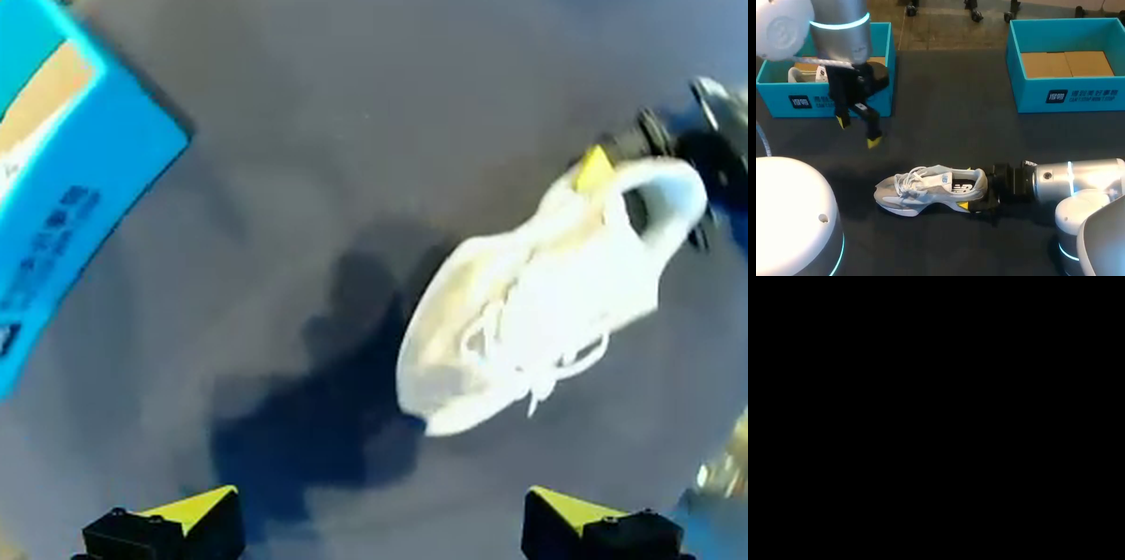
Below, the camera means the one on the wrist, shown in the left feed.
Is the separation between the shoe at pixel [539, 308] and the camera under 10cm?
no
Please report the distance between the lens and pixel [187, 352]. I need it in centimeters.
approx. 31.4cm
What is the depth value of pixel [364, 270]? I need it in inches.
approx. 12.6in
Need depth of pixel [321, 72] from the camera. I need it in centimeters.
approx. 32.6cm
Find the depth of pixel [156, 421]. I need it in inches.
approx. 12.2in
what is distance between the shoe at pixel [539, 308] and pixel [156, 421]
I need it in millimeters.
approx. 333mm
